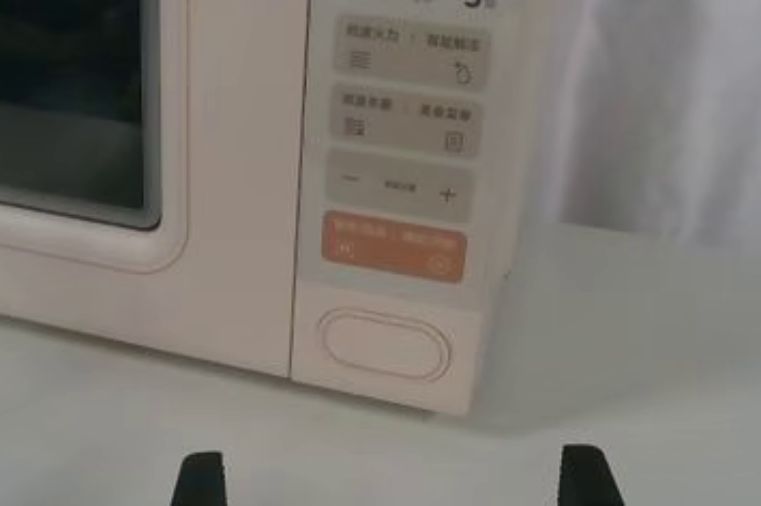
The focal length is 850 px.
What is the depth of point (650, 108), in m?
0.636
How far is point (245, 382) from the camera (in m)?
0.396
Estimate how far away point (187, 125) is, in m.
0.349
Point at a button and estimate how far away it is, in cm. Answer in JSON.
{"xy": [404, 348], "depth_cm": 35.8}
